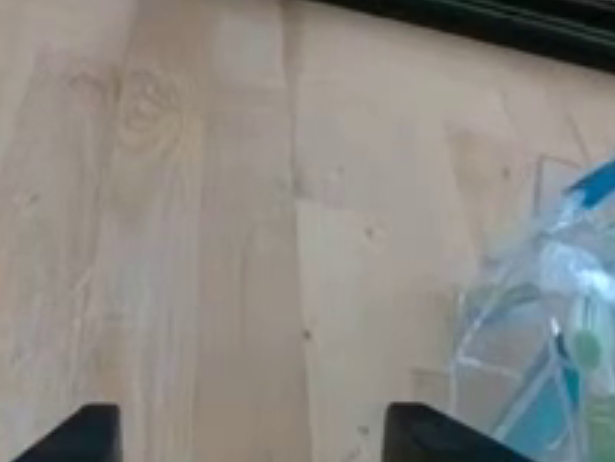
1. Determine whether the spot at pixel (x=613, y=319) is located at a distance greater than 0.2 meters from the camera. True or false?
true
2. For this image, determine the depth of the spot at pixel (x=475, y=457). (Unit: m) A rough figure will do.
0.09 meters or so.
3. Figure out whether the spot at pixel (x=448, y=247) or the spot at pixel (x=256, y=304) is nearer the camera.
Pretty sure it's the spot at pixel (x=256, y=304).
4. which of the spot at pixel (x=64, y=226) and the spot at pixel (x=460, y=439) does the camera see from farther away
The spot at pixel (x=64, y=226) is the more distant one.
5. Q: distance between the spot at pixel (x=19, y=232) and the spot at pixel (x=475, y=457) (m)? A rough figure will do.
I get 0.35 meters.
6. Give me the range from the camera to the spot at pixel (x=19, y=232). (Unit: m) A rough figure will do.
That's 0.41 meters.
